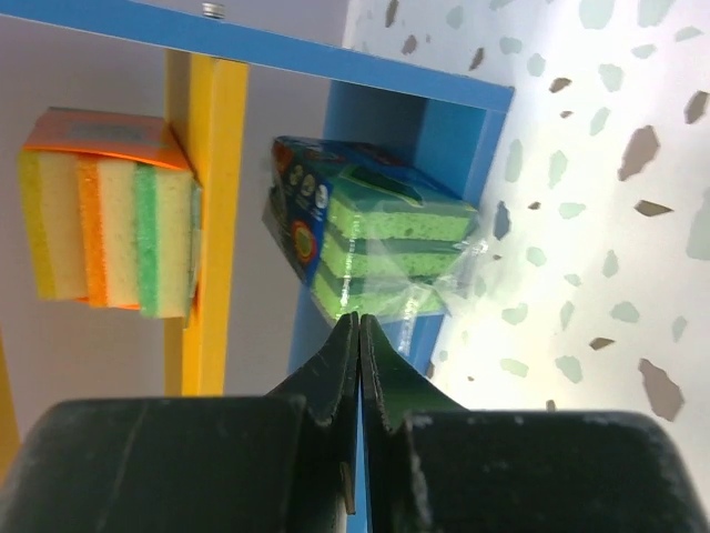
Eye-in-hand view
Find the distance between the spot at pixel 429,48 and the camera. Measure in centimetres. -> 27.4
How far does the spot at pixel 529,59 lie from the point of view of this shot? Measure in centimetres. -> 20.8
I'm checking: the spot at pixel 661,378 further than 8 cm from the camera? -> yep
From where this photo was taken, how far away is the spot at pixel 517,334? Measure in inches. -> 8.7
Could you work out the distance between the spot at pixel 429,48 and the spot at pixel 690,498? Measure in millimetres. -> 290
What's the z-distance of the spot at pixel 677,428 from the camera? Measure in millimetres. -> 156
